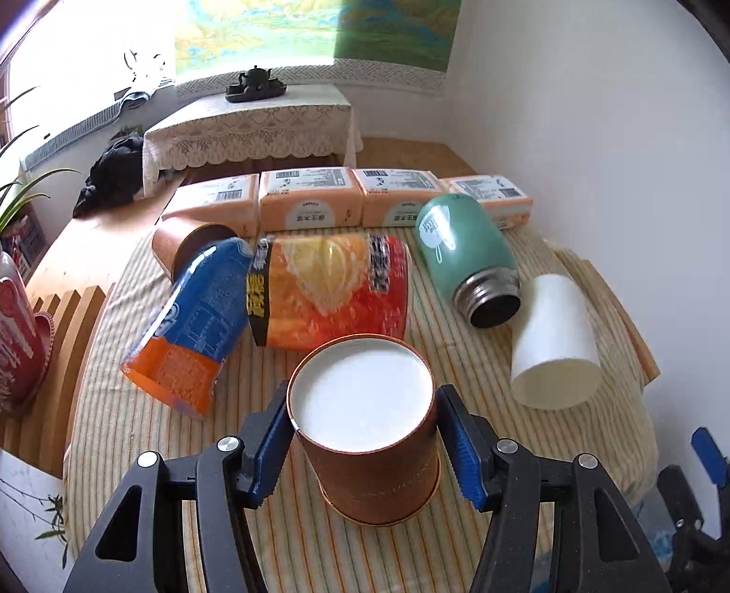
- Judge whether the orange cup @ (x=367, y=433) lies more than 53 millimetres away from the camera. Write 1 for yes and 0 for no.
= 1
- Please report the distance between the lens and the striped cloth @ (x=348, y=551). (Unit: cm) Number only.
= 12.5
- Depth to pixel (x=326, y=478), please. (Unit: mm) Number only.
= 100
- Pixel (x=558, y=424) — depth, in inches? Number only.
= 7.5
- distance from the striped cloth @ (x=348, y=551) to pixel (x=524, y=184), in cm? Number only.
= 129.7
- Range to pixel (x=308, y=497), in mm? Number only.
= 147
